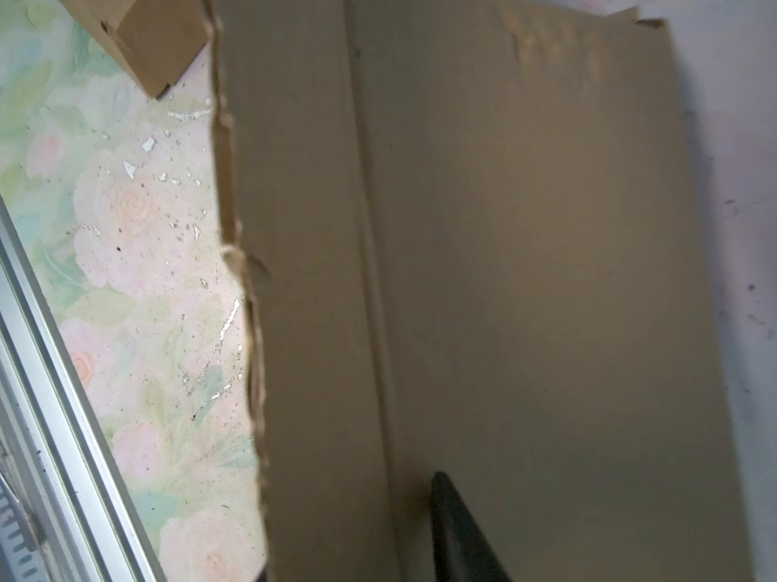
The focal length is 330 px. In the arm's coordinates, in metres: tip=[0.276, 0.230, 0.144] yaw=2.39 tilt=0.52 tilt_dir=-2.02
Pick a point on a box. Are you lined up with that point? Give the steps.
Box: pixel (150, 33)
Going straight down, the gripper lands at: (370, 492)
Error right in the image: about -0.164 m
Error up in the image: about 0.223 m
Image right, in the arm's axes = (cos(yaw), sin(yaw)) = (cos(2.39), sin(2.39)) = (-0.731, 0.683)
Image up, in the arm's axes = (-sin(yaw), cos(yaw)) = (-0.683, -0.731)
Move = error right * image right + error up * image up = -0.164 * (-0.731, 0.683) + 0.223 * (-0.683, -0.731) = (-0.032, -0.275) m
Goal = tip + move = (0.276, 0.230) + (-0.032, -0.275) = (0.244, -0.045) m
Length of the move = sqrt((-0.032)^2 + (-0.275)^2) = 0.277 m
Lined up (within 0.02 m)? 0.277 >= 0.02, so no
